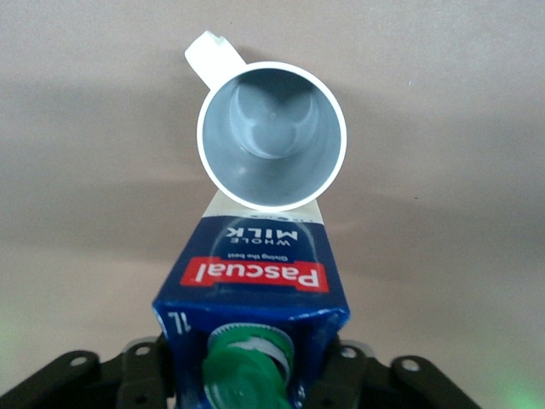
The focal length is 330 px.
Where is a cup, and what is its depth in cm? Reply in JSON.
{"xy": [271, 127], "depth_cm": 27.3}
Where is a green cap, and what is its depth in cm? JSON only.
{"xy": [249, 362], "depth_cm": 10.1}
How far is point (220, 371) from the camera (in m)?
0.104
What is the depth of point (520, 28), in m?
0.241
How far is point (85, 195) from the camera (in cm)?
29.9
